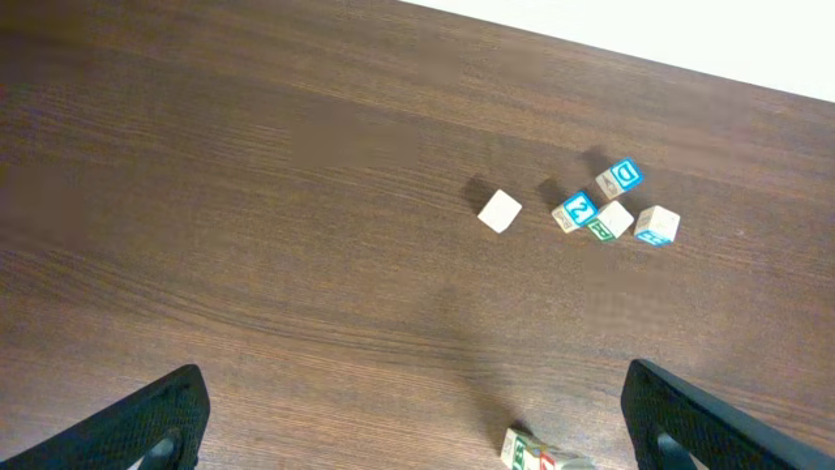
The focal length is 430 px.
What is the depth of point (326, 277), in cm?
43.8
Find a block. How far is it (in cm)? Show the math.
Position in the image: (502, 208)
Endpoints: (489, 225), (510, 197)
Size in pixels = √((510 − 489)² + (225 − 197)²) = 35 px
Actual size ≈ 3.7 cm
Depth = focal length × actual size ÷ size in pixels = 430 × 3.7 ÷ 35 = 45.5 cm
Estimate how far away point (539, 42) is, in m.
0.530
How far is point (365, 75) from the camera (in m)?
0.494
